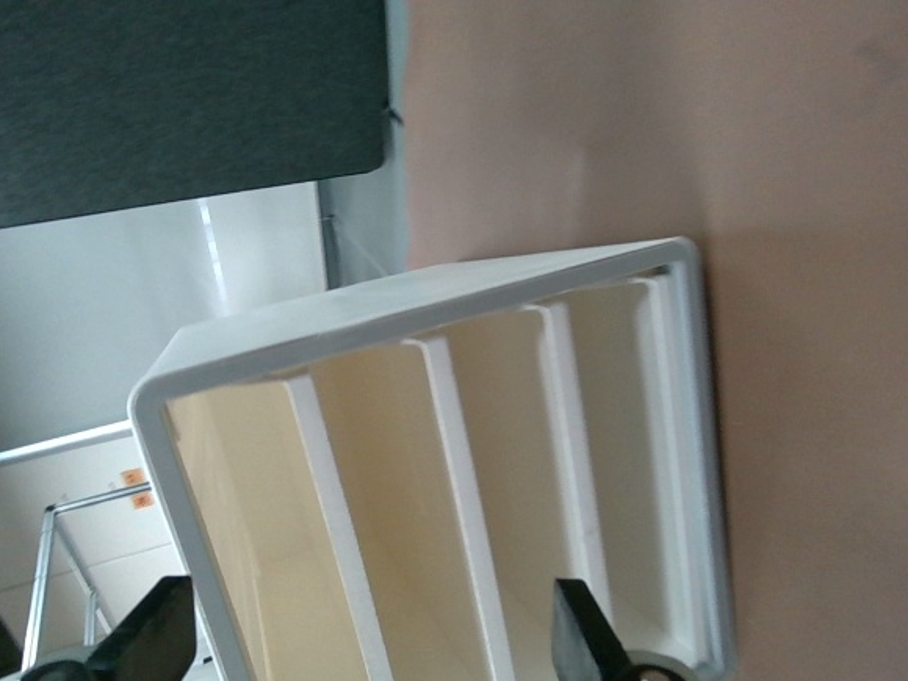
Query: In gripper-forward terms, how far away is the slats at <454, 517> from the tips?
Result: 6.2 inches
Query: Which direction, left or right, aligns the end effector with the slats at <454, 517>?
Result: right
